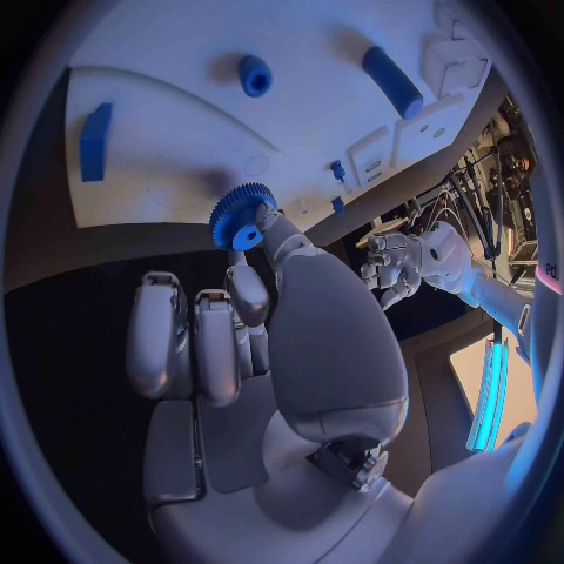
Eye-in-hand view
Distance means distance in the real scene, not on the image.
The distance from point 368,147 to point 323,113 is 88 mm.
From the viewpoint of this photo, point 341,126 is 108 mm away.
Along the camera's viewing axis, point 154,187 is 91 mm out.
